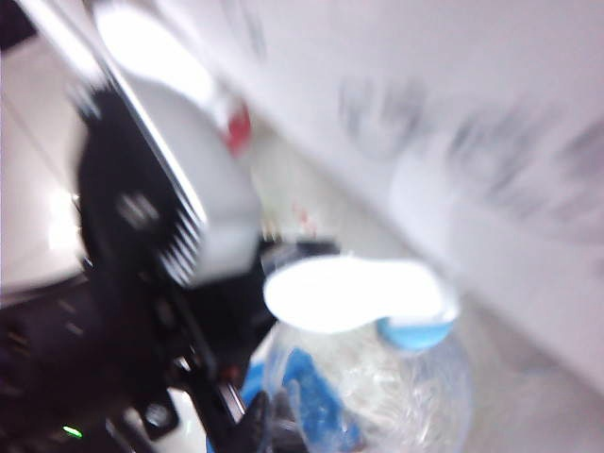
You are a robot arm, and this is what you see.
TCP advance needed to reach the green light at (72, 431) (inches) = 1
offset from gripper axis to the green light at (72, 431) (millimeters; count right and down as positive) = (-74, 59)
